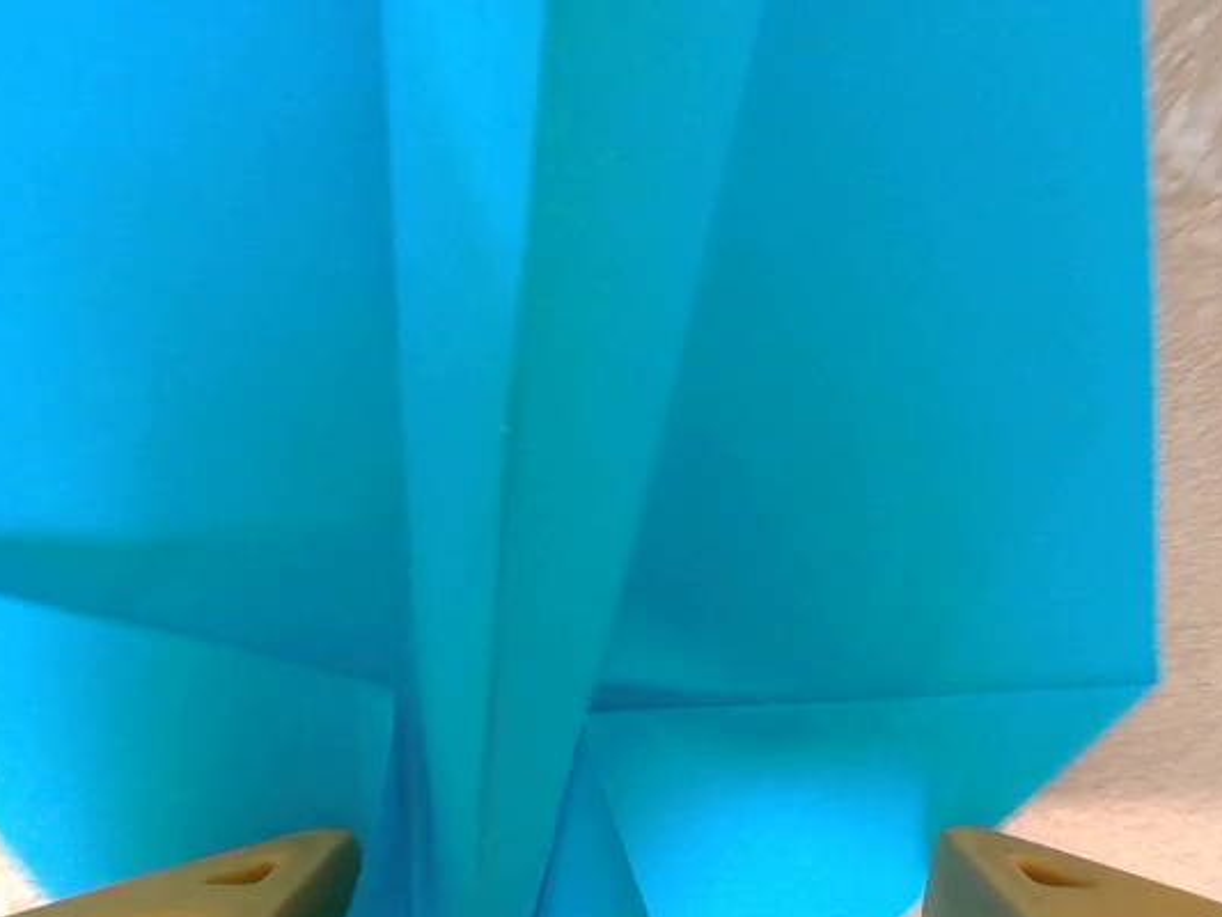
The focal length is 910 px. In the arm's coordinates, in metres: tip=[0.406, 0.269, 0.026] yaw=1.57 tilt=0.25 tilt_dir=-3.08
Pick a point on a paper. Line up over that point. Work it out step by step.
Paper: at (546, 445)
Going straight down, the gripper lands at: (649, 826)
Offset right in the picture ≈ -0.010 m
Offset up in the picture ≈ 0.043 m
Picture right, in the arm's axes = (cos(yaw), sin(yaw)) = (cos(1.57), sin(1.57)) = (0.001, 1.000)
Picture up, in the arm's axes = (-sin(yaw), cos(yaw)) = (-1.000, 0.001)
Move = offset right · picture right + offset up · picture up = -0.010 · (0.001, 1.000) + 0.043 · (-1.000, 0.001) = (-0.043, -0.010) m
Goal = tip + move = (0.406, 0.269) + (-0.043, -0.010) = (0.363, 0.259) m
Length of the move = √((-0.043)² + (-0.010)²) = 0.044 m
Already lined up (within 0.02 m)? 0.044 ≥ 0.02, so no
